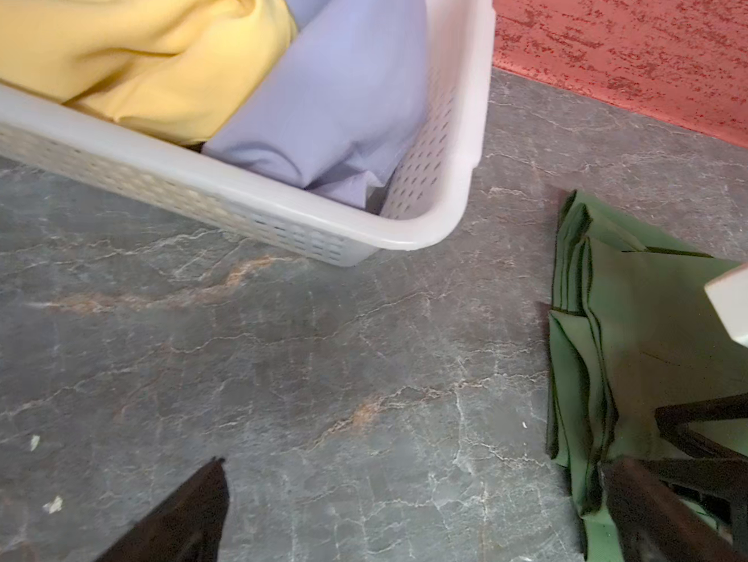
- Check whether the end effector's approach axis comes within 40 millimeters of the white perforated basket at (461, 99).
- no
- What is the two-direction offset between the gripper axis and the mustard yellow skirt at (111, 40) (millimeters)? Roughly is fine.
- left 123 millimeters, up 92 millimeters
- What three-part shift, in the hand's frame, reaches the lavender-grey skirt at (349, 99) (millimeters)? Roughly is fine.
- left 31 millimeters, up 70 millimeters, forward 124 millimeters
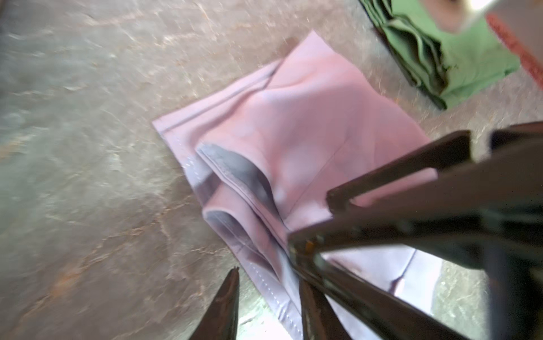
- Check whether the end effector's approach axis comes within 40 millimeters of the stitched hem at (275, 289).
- no
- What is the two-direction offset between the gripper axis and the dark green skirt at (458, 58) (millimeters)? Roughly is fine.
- right 261 millimeters, up 96 millimeters
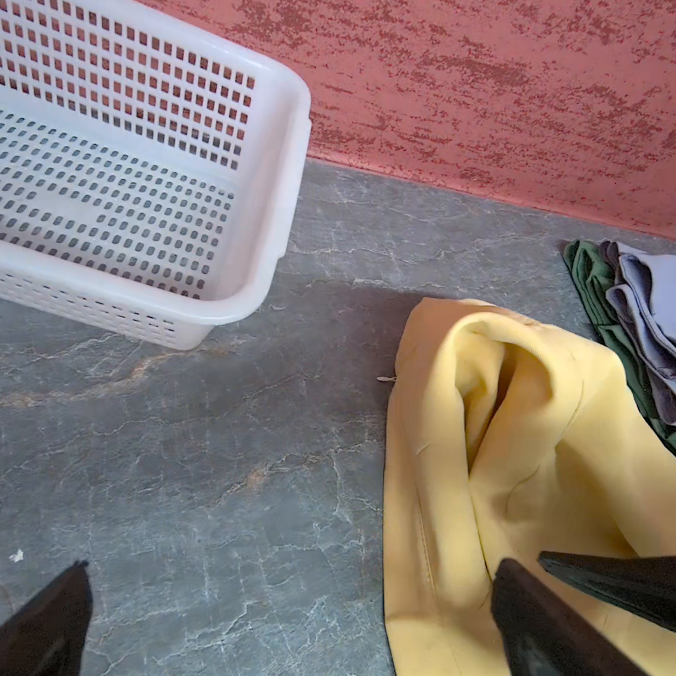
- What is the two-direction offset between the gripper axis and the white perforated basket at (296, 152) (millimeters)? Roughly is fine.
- right 3 millimeters, up 76 millimeters
